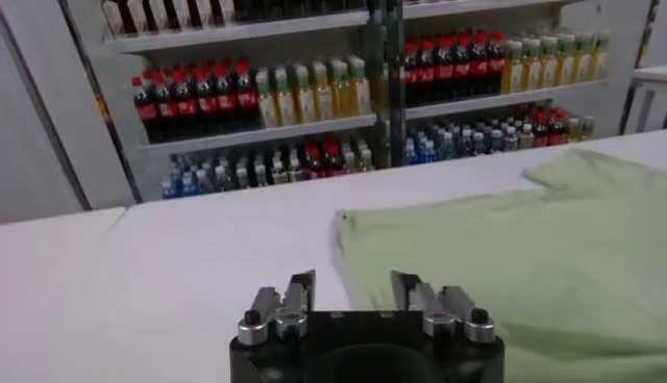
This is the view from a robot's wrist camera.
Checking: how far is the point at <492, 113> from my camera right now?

162.9 centimeters

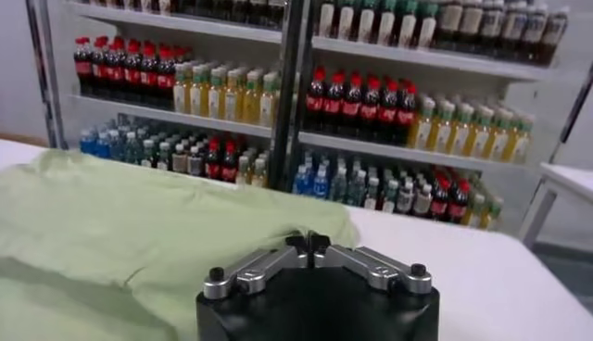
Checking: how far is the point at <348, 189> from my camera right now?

128.2 centimeters

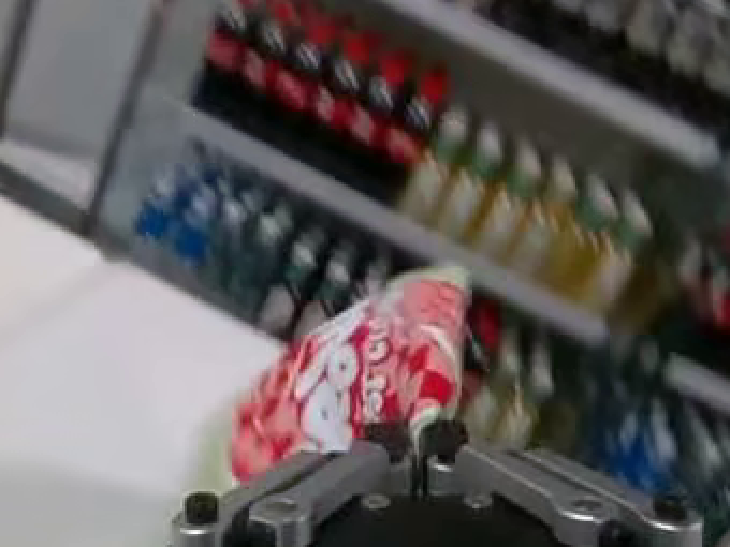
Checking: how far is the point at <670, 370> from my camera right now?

125.4 centimeters

